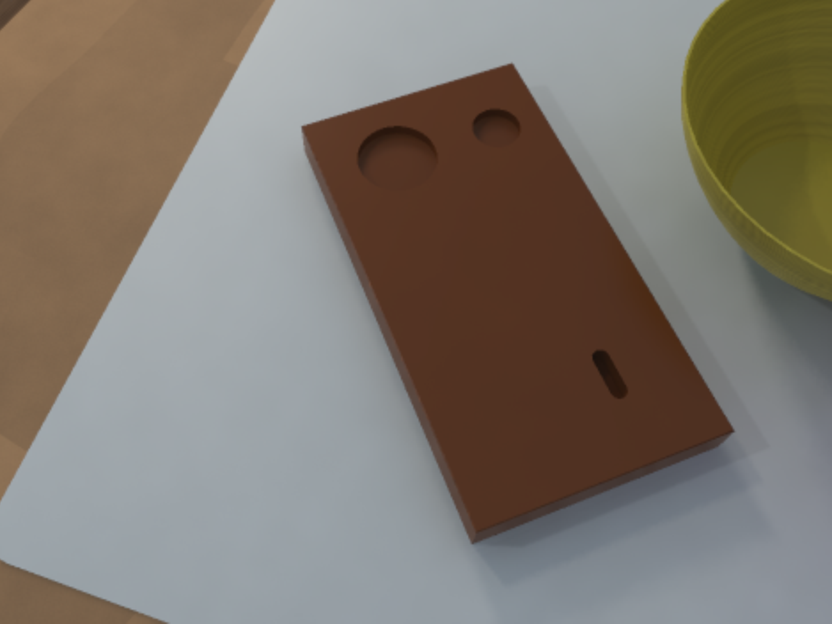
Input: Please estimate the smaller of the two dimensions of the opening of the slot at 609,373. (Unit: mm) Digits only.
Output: 6
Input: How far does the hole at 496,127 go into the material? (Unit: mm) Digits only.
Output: 4
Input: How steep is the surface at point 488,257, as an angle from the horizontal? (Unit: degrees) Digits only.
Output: 0
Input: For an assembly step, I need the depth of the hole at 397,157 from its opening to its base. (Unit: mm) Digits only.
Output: 4
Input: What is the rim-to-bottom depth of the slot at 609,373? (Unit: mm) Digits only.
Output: 8
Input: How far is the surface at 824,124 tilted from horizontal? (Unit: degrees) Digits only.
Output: 50
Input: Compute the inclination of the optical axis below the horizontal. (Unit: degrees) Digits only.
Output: 63
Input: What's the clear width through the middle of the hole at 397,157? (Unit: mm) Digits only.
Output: 31
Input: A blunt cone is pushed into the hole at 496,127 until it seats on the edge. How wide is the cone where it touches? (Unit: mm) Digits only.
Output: 19
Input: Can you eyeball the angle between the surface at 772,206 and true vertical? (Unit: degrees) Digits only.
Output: 90
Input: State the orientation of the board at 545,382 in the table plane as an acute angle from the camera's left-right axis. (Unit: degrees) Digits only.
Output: 68
